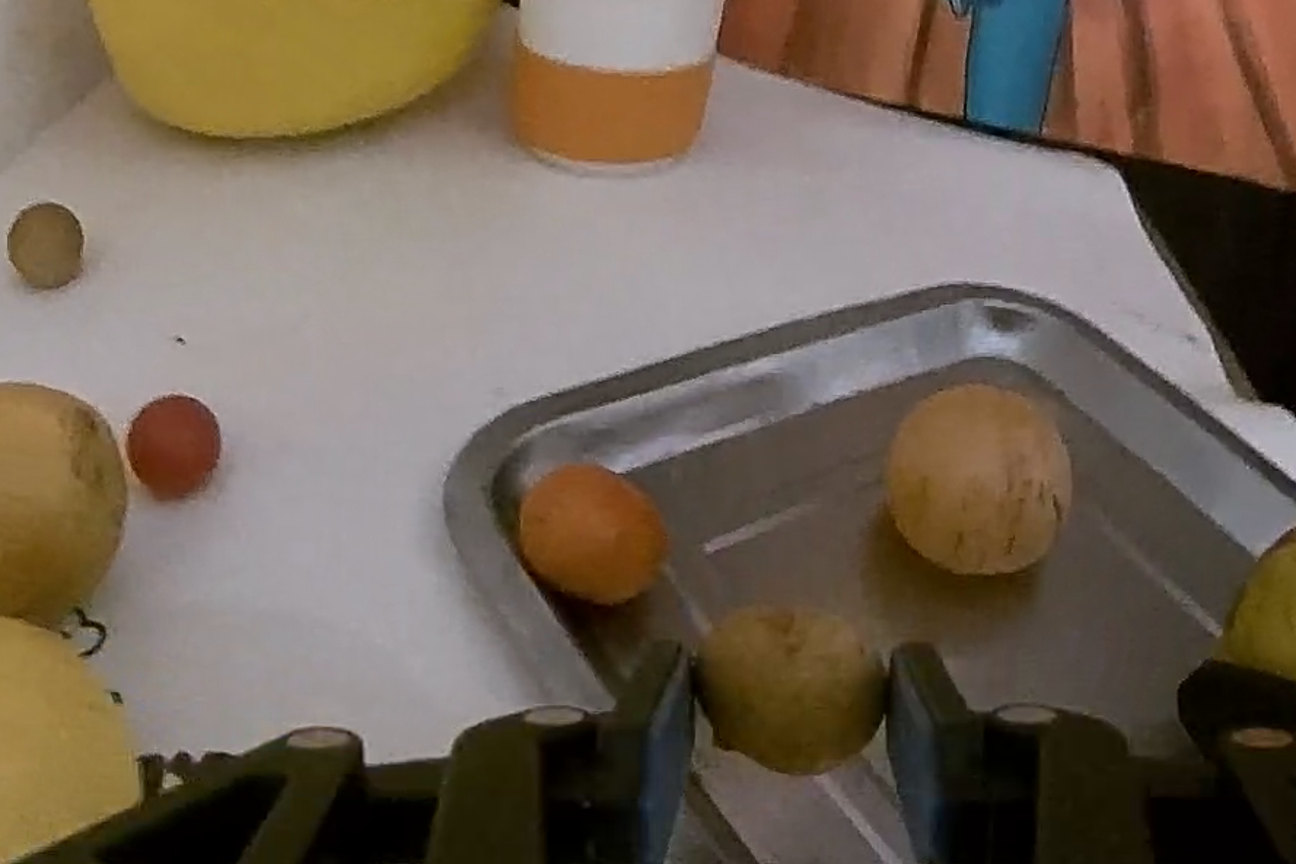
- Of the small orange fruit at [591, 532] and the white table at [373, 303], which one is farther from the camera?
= white table
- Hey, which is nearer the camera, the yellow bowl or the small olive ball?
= small olive ball
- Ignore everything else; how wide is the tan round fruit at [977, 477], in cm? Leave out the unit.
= 4.5
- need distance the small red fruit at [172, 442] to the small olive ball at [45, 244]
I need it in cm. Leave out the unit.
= 11.8
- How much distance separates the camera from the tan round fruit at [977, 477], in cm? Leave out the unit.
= 24.3
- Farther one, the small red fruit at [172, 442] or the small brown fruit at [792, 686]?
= small red fruit
